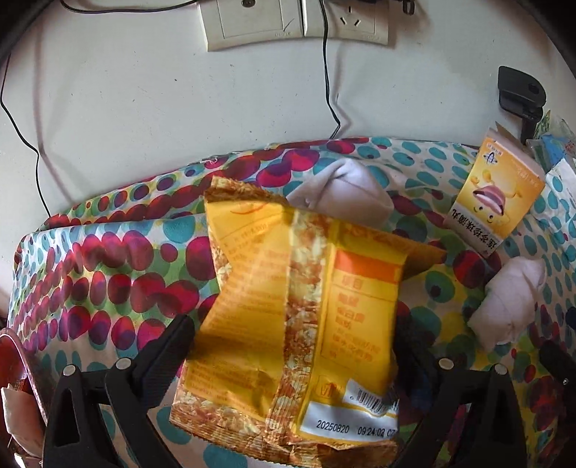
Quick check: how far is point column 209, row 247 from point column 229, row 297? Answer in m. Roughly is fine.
0.07 meters
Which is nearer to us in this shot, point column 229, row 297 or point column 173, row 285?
point column 229, row 297
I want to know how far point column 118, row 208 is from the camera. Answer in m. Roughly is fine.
0.19 meters
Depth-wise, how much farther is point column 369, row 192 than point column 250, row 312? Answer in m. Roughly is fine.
0.03 meters
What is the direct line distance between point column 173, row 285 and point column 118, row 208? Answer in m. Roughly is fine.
0.14 meters
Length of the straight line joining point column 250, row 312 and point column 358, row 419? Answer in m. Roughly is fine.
0.06 meters
